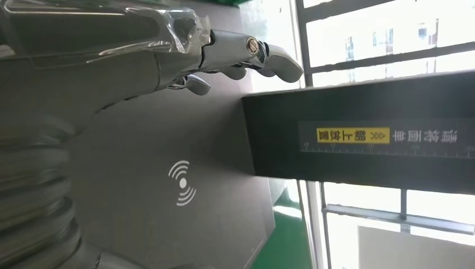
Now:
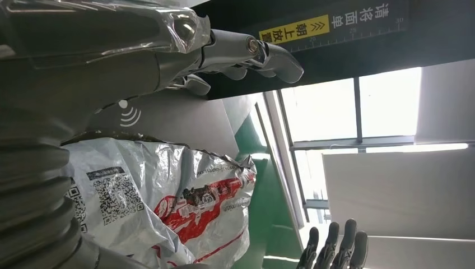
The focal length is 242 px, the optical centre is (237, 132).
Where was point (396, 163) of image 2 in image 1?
[449, 255]
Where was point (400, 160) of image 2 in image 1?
[454, 252]
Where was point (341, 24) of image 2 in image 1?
[403, 139]
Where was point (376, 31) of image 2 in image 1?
[441, 153]
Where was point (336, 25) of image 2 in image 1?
[397, 139]
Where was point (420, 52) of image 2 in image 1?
out of view
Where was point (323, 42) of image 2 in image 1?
[381, 151]
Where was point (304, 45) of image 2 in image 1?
[361, 149]
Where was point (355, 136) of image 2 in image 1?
[398, 211]
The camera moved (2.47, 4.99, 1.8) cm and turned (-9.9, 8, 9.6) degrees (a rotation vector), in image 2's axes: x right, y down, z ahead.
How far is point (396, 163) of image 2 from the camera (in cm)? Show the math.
Same point in image 1: (449, 255)
Lens distortion: small
Corrected for the turn = (449, 255) rotated by (9.9, -8, -9.6) degrees = (398, 169)
Shift in y = 169 - 163 = 6 px, too small to triangulate
Depth by eye ~ 201.2 cm
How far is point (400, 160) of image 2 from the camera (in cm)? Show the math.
Same point in image 1: (454, 252)
Lens distortion: small
Corrected for the turn = (454, 252) rotated by (9.9, -8, -9.6) degrees = (401, 166)
Shift in y = 166 - 160 = 6 px, too small to triangulate
Depth by eye ~ 199.1 cm
